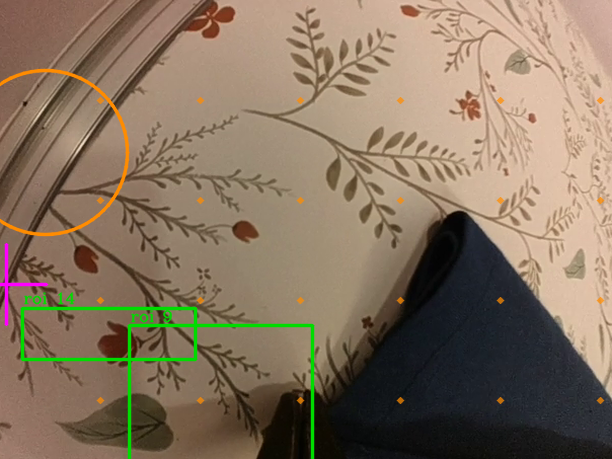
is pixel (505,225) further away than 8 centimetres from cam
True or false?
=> true
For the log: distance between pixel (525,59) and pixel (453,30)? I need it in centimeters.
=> about 6.0 centimetres
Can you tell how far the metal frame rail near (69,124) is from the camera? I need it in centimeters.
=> about 7.8 centimetres
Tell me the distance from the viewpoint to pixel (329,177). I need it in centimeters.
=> about 10.4 centimetres
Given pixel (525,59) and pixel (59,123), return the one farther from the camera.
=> pixel (525,59)
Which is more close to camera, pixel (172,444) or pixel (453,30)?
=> pixel (172,444)
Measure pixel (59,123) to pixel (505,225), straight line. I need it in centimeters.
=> about 16.6 centimetres
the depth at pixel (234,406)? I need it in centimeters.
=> about 9.0 centimetres
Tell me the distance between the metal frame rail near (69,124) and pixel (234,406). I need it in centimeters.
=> about 9.3 centimetres
